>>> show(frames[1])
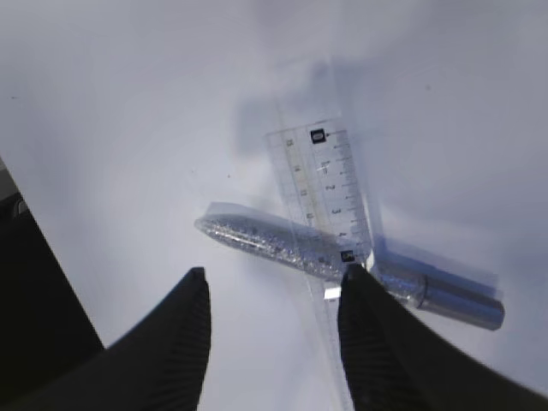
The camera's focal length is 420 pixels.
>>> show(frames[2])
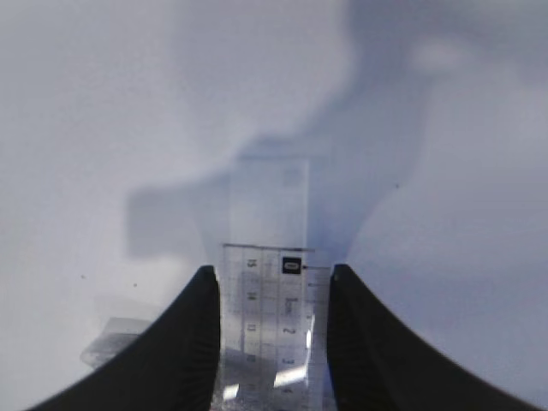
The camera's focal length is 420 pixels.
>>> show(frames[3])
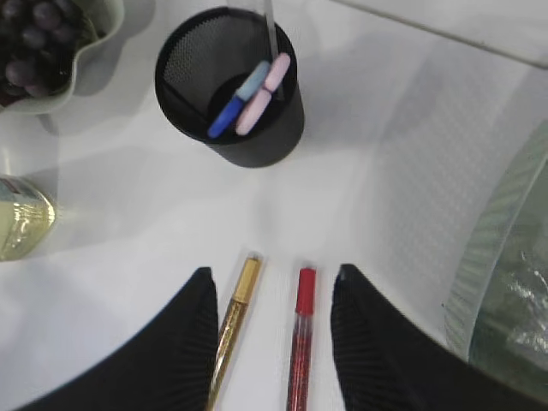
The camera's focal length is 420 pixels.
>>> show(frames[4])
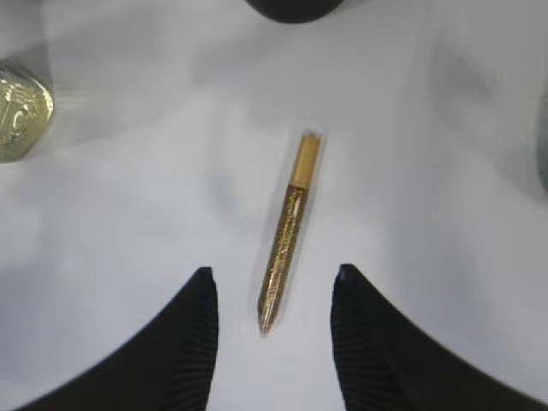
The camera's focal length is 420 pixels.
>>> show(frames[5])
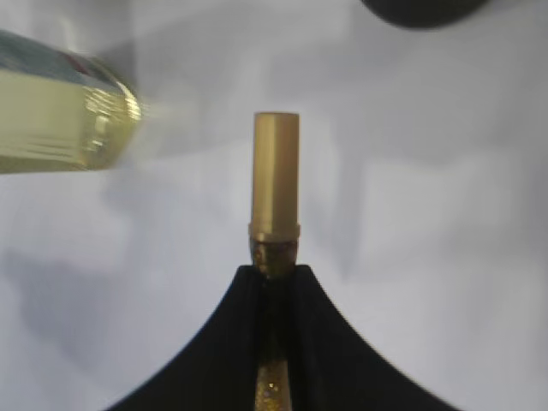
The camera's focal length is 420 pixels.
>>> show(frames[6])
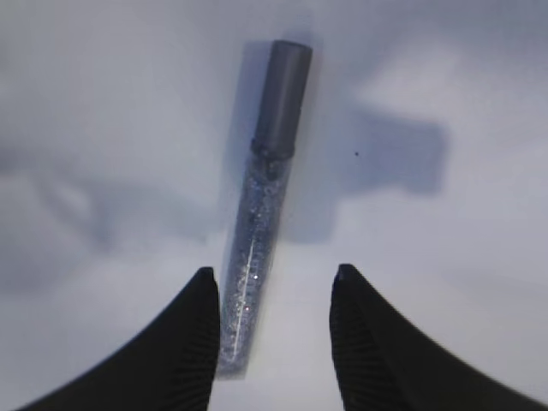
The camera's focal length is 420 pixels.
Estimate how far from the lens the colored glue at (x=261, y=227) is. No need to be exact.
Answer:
It's 0.15 meters away.
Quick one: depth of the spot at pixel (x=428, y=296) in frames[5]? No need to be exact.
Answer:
I'd estimate 0.22 meters.
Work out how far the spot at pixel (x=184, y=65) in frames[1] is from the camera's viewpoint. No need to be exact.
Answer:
The camera is 0.18 meters from the spot at pixel (x=184, y=65) in frames[1].
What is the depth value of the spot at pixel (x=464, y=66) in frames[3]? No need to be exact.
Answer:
Roughly 0.32 meters.
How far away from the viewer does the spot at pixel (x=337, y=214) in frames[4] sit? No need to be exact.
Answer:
It's about 0.27 meters away.
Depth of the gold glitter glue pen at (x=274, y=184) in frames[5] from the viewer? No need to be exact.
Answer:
0.10 meters.
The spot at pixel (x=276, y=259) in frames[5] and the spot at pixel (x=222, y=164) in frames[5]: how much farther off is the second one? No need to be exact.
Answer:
Around 0.15 meters deeper.
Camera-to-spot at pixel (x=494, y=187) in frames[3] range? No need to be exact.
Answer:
It's 0.31 meters away.
